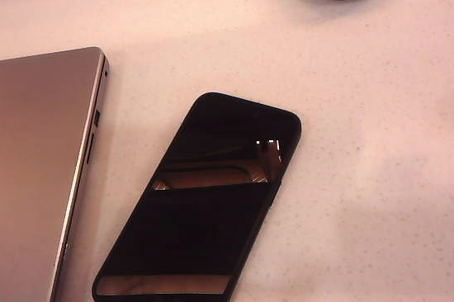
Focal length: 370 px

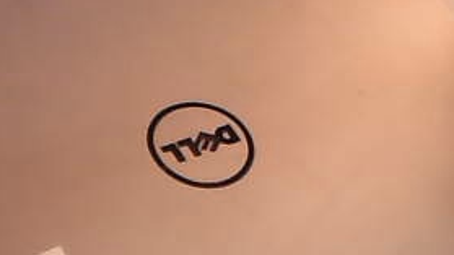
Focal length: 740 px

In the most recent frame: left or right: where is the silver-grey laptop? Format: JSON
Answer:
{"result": "right"}
